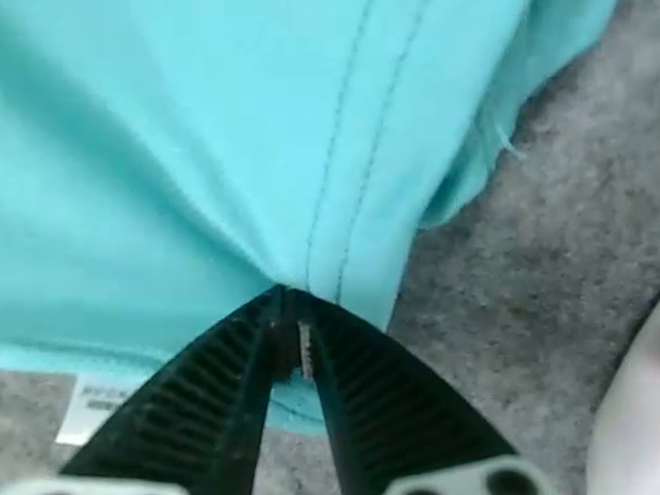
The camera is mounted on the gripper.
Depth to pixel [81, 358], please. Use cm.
Relative to the camera, pixel [81, 358] sits at a depth of 13.1 cm.
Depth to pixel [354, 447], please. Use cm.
Relative to the camera, pixel [354, 447] sits at a depth of 8.9 cm.
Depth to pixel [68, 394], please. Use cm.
Relative to the camera, pixel [68, 394] sits at a depth of 14.0 cm.
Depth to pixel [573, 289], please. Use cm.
Relative to the camera, pixel [573, 289] sits at a depth of 12.1 cm.
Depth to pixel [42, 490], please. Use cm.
Relative to the camera, pixel [42, 490] sits at a depth of 7.7 cm.
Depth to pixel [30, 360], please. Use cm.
Relative to the camera, pixel [30, 360] sits at a depth of 13.0 cm.
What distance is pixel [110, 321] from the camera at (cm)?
From the lens, pixel [110, 321] is about 13.0 cm away.
